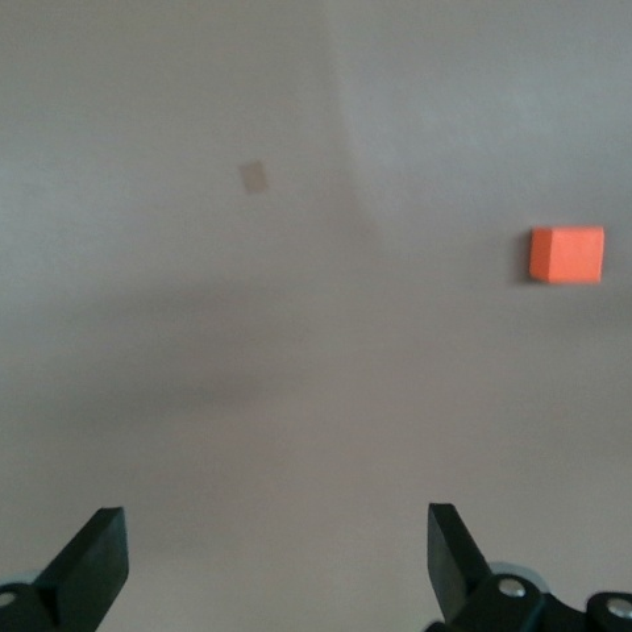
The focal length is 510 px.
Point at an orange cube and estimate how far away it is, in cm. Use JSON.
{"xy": [566, 253], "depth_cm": 47.2}
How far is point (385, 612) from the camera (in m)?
0.627
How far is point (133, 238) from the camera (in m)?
0.527
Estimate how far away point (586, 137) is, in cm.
49.4
